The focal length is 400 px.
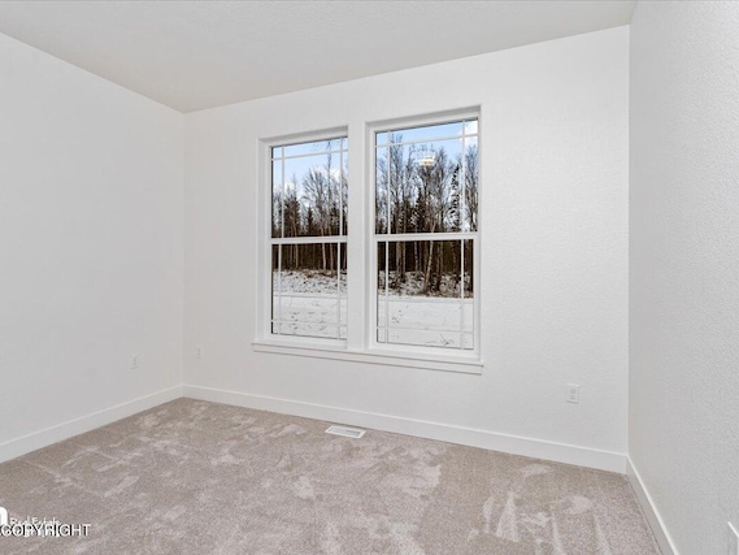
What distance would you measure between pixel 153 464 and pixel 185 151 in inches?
108

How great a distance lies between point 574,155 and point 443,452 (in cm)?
208

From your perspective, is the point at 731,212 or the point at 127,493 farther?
the point at 127,493

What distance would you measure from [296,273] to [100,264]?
152cm

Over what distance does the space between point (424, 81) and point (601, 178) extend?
1.38m

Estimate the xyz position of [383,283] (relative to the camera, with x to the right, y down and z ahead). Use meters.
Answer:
(0.11, 0.05, 3.20)

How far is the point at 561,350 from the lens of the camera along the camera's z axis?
2.55 metres

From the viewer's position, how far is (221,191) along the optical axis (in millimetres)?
3634

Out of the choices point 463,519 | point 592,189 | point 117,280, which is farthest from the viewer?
point 117,280

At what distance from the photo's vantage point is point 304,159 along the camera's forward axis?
139 inches

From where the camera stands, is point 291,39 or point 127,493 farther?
point 291,39

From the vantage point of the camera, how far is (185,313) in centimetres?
378

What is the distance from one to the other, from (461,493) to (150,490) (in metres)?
1.67

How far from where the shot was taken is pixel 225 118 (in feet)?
11.8

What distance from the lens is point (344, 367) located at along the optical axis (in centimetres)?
317

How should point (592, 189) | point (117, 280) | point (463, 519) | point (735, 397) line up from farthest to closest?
1. point (117, 280)
2. point (592, 189)
3. point (463, 519)
4. point (735, 397)

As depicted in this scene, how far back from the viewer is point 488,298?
2735 millimetres

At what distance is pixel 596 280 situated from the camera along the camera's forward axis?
248 centimetres

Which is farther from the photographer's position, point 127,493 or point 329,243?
point 329,243

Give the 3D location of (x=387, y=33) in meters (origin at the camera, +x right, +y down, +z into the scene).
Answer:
(0.11, -1.51, 2.48)

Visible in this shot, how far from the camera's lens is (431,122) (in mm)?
3027

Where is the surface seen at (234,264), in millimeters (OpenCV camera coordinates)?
(-1214, -117, 3568)

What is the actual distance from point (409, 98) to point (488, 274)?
142cm
